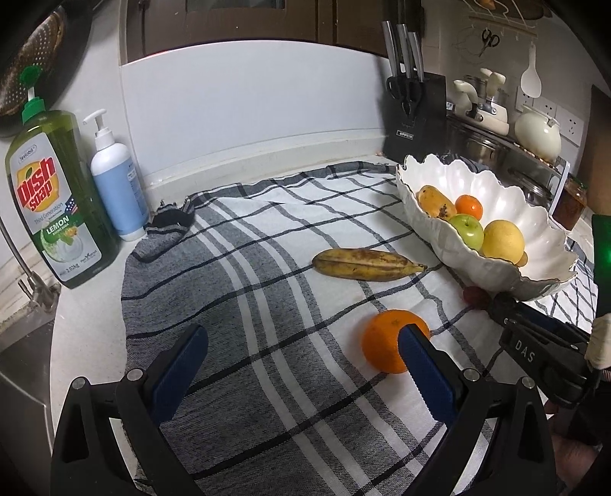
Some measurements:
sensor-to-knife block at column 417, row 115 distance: 38 centimetres.
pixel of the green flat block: Can't see any green flat block.
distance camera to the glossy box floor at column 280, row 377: Glossy box floor not visible.
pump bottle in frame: YES.
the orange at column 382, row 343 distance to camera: 13 centimetres.
